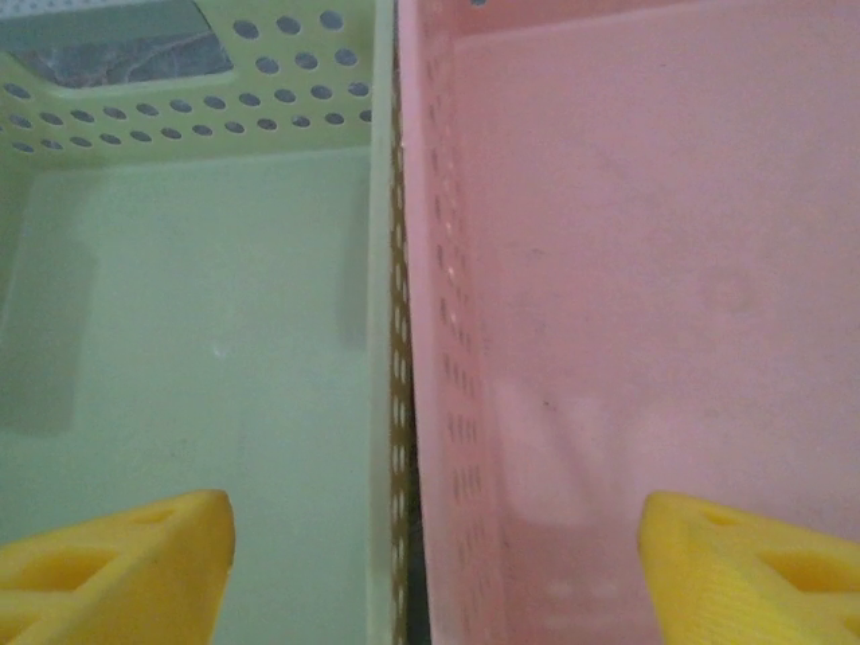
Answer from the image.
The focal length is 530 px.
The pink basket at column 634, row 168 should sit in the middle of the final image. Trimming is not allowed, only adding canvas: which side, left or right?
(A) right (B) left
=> A
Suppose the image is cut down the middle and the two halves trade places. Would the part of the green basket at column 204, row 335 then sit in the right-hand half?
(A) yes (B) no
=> A
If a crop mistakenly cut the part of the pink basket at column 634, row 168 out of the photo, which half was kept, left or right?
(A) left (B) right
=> A
